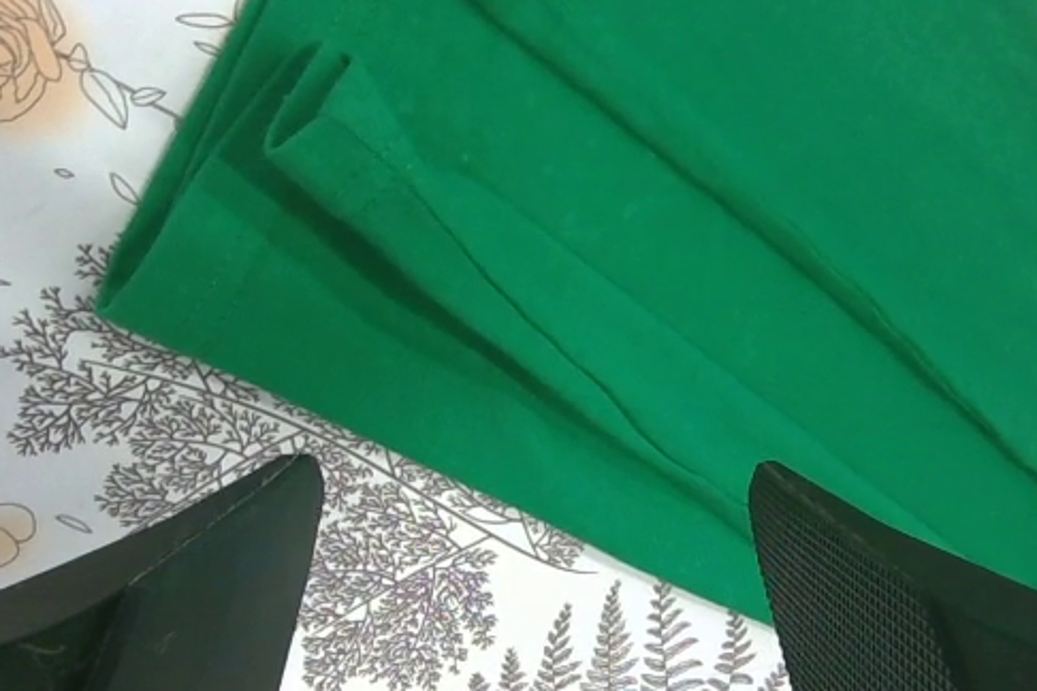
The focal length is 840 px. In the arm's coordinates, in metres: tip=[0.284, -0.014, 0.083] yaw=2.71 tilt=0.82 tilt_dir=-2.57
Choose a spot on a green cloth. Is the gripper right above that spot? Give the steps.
Green cloth: at (617, 229)
Where the gripper would land: (400, 400)
Offset right in the picture: about 0.063 m
Offset up in the picture: about 0.040 m
Picture right, in the arm's axes = (cos(yaw), sin(yaw)) = (cos(2.71), sin(2.71)) = (-0.908, 0.418)
Picture up, in the arm's axes = (-sin(yaw), cos(yaw)) = (-0.418, -0.908)
Move = offset right * picture right + offset up * picture up = 0.063 * (-0.908, 0.418) + 0.040 * (-0.418, -0.908) = (-0.074, -0.010) m
Goal = tip + move = (0.284, -0.014) + (-0.074, -0.010) = (0.210, -0.024) m
Distance to move = sqrt((-0.074)^2 + (-0.010)^2) = 0.075 m
Lined up (within 0.02 m)? 0.075 >= 0.02, so no
